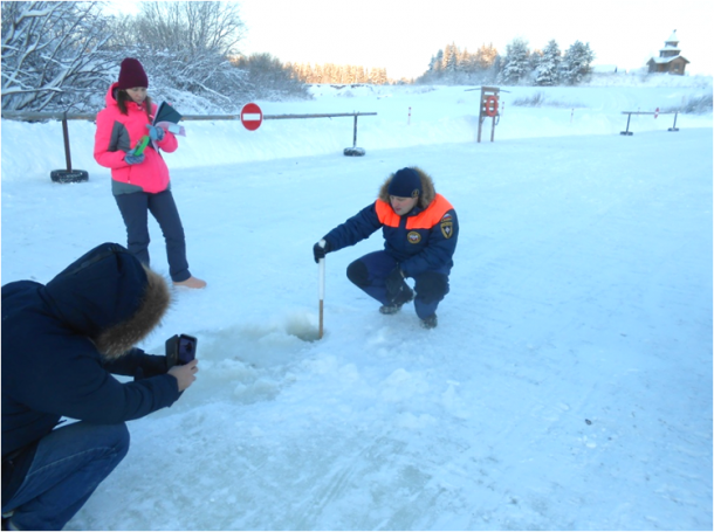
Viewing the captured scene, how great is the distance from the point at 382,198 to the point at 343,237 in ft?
1.24

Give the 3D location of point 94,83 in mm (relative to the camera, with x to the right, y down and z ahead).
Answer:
(-6113, -4247, 12508)

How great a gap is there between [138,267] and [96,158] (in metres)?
2.69

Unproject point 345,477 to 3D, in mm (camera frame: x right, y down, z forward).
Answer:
(-47, 902, 2289)

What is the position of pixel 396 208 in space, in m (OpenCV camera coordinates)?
(0.26, -0.38, 3.52)

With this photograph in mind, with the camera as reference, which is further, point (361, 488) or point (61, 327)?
point (361, 488)

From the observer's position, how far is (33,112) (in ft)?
27.7

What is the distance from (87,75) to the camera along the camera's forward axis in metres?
12.1

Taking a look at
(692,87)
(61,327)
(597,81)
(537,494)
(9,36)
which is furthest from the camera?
(597,81)

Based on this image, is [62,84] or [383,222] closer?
[383,222]

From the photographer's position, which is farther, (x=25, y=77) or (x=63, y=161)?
(x=25, y=77)

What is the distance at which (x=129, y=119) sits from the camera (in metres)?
3.96

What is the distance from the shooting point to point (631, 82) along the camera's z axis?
177 feet

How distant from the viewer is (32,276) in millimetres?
4355

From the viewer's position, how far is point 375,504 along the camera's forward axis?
2.14 meters

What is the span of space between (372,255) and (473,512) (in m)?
2.07

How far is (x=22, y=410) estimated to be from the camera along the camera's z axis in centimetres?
170

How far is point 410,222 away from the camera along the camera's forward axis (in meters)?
3.60

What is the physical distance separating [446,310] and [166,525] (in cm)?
258

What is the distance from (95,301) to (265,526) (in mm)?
1056

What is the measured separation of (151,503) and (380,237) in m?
4.29

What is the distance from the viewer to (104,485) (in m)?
2.21

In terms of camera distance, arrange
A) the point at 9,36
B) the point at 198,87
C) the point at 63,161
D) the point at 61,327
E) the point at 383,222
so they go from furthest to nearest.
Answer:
the point at 198,87 → the point at 9,36 → the point at 63,161 → the point at 383,222 → the point at 61,327
